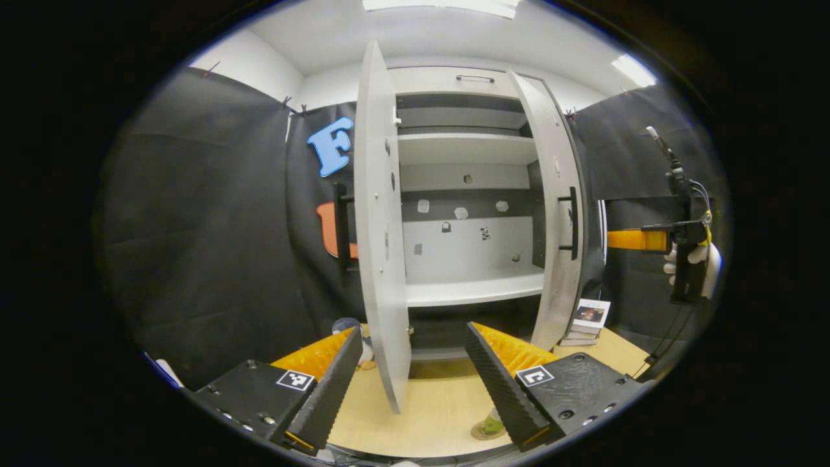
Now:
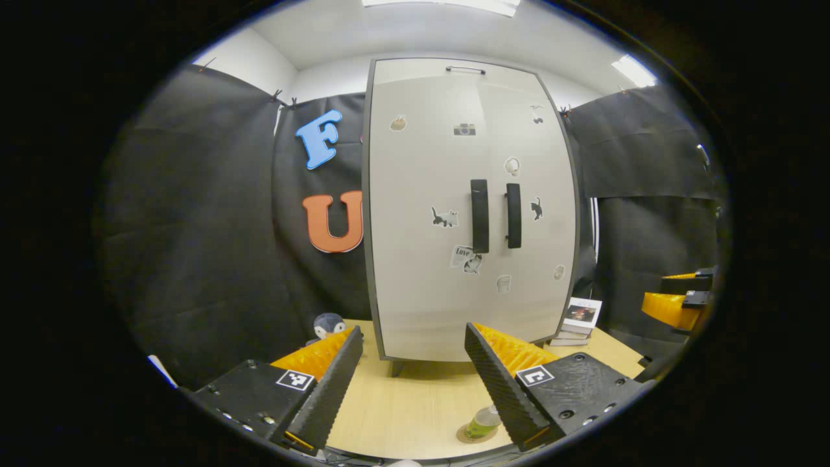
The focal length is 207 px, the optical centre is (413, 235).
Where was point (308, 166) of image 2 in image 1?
[322, 174]
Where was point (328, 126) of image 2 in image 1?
[339, 133]
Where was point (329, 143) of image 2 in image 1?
[342, 150]
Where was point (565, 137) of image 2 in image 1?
[570, 140]
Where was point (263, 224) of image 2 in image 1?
[278, 230]
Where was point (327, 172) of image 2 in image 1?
[340, 179]
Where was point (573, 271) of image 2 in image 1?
[582, 273]
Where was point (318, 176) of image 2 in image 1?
[332, 183]
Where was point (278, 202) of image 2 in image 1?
[292, 209]
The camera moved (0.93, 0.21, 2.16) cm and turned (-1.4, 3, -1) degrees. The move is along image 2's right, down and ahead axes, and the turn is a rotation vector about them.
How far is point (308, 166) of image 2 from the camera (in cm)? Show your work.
Same point in image 1: (322, 174)
Lens distortion: too large to triangulate
Depth ≈ 86.2 cm
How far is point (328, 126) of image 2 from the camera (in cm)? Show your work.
Same point in image 1: (339, 133)
Lens distortion: too large to triangulate
Depth ≈ 83.6 cm
